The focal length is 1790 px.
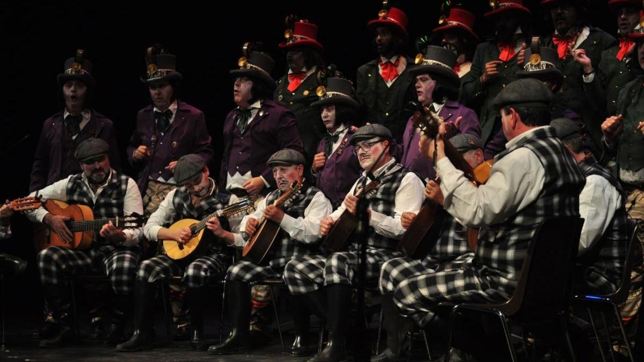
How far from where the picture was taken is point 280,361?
11.1 metres

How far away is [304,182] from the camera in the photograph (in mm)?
12516

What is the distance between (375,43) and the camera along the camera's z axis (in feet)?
46.1

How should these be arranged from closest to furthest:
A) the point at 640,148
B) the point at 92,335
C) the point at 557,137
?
the point at 557,137 → the point at 640,148 → the point at 92,335

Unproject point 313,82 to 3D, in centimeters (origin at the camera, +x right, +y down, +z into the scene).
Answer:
(-7, -81, 1466)

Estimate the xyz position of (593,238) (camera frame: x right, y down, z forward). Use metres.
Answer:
(1.39, 0.30, 9.16)

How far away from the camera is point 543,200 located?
7.79 meters

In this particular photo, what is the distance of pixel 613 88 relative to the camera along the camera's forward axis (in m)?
12.0

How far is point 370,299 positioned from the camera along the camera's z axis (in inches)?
486

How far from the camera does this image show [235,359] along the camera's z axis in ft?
36.9

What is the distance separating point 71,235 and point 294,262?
2524mm

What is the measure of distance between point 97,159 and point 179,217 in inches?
33.8

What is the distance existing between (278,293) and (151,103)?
1.95 m

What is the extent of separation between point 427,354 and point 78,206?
3.39m

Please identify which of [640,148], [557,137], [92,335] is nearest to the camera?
[557,137]

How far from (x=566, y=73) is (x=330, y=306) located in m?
2.70

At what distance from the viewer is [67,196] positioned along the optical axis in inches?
542

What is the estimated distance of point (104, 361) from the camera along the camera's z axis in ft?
36.4

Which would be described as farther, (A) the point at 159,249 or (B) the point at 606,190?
(A) the point at 159,249

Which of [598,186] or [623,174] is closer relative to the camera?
[598,186]

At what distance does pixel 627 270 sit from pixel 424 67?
12.0 feet

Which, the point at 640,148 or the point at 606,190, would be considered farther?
the point at 640,148

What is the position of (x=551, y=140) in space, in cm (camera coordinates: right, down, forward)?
(102, -18, 793)
